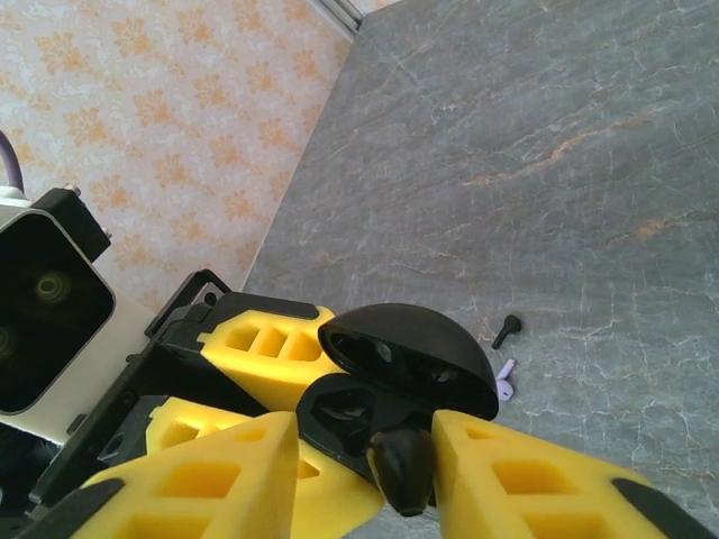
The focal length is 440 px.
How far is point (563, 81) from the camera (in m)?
0.420
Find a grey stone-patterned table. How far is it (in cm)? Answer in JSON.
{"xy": [584, 168], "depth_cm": 37.2}
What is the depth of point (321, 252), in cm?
59.9
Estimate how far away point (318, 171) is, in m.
0.683
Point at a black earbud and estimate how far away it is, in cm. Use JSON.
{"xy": [402, 466], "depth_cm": 8.3}
